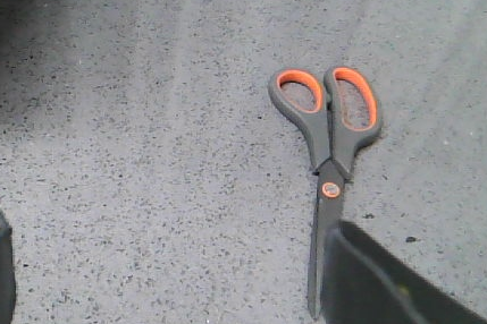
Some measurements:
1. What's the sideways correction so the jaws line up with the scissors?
10.7 cm right
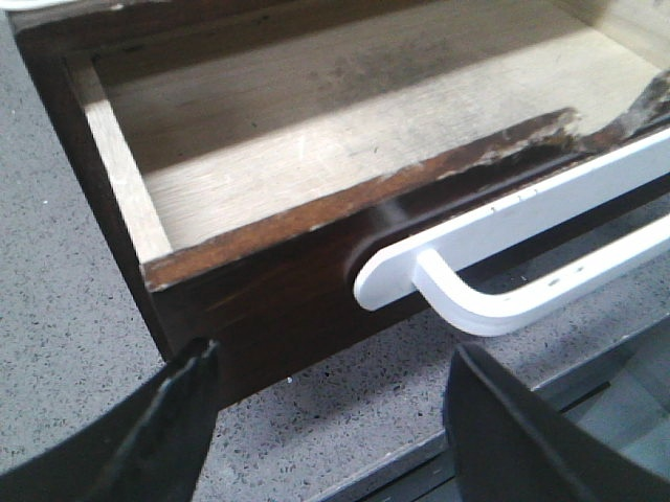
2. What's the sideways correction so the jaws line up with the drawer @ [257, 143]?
3.8 cm left
